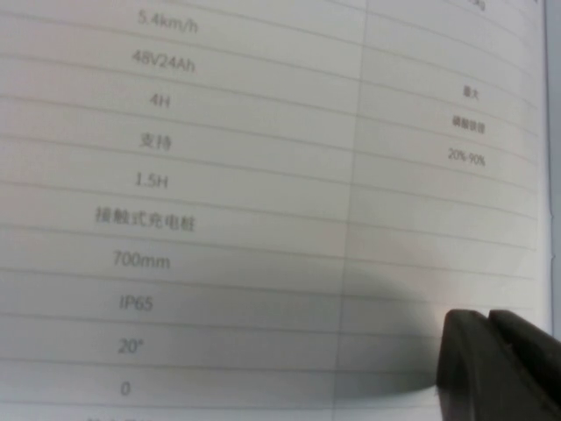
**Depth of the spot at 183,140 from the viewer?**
12.3 cm.

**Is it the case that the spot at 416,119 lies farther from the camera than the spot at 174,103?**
Yep.

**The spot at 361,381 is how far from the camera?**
12.8 cm.

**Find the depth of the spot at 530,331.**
9.8 cm.

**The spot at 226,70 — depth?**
12.7 cm.

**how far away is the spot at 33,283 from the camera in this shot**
11.0 cm.

